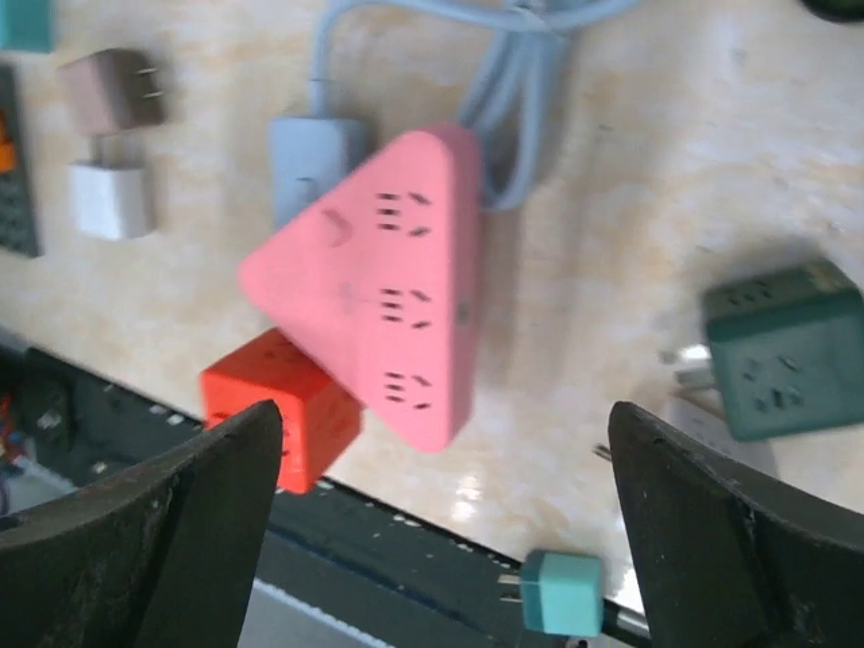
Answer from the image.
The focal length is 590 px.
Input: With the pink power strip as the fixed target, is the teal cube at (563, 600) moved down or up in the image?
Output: up
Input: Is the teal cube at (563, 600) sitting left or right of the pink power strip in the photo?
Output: right
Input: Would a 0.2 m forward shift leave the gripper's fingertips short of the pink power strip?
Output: no
